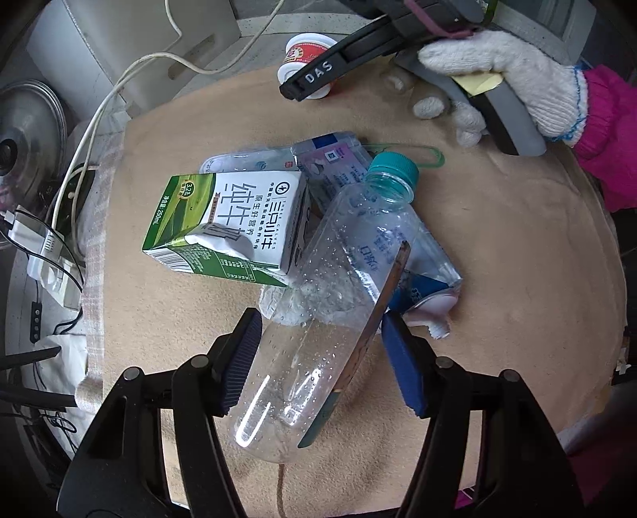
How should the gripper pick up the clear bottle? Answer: Grip it gently around the body so the thin walls don't get crushed.
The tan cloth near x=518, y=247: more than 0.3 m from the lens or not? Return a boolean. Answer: False
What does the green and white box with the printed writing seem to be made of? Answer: It looks like it's made of thin printed cardboard.
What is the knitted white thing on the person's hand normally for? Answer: Protecting the hand
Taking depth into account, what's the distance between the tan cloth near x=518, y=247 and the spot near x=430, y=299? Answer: 0.103 m.
